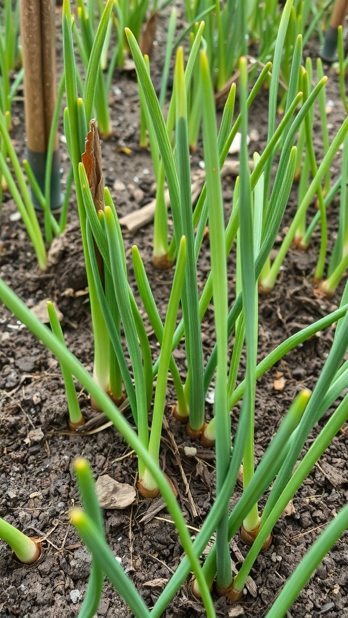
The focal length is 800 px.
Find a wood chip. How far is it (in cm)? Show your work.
Location: (196, 189)
Edges: (122, 226), (251, 160)
Apparent size = √((251 − 122)² + (226 − 160)²) = 145 px
Actual size ≈ 14.3 cm
Depth = focal length × actual size / apparent size = 800 × 14.3 / 145 = 78.9 cm
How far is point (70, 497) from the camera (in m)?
0.544
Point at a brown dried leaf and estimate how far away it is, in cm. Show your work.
Location: (94, 165)
Edges: (90, 121), (98, 209)
Apparent size = √((98 − 90)² + (209 − 121)²) = 88 px
Actual size ≈ 5.7 cm
Depth = focal length × actual size / apparent size = 800 × 5.7 / 88 = 51.8 cm
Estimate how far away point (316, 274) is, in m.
0.733
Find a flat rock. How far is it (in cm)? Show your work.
Location: (114, 493)
Edges: (95, 485), (133, 500)
Apparent size = √((133 − 95)² + (500 − 485)²) = 41 px
Actual size ≈ 2.8 cm
Depth = focal length × actual size / apparent size = 800 × 2.8 / 41 = 54.6 cm
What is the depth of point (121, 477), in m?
0.552
